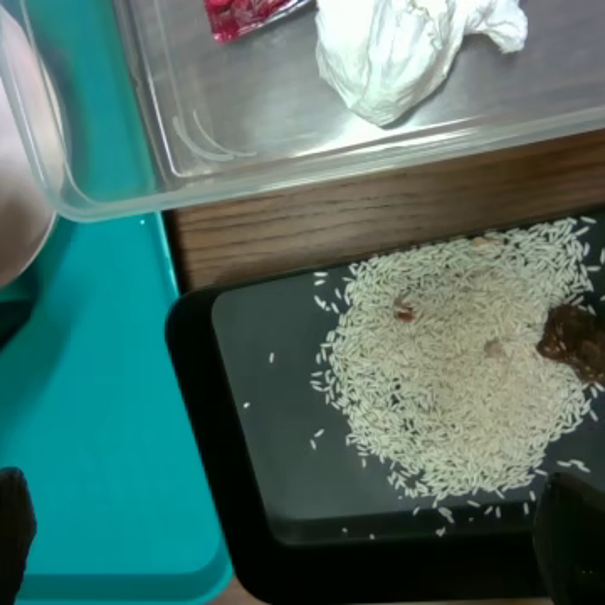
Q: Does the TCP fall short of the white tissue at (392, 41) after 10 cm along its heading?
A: yes
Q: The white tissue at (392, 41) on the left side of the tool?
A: no
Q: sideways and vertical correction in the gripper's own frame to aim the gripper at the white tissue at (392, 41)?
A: 4.3 cm right, 7.5 cm up
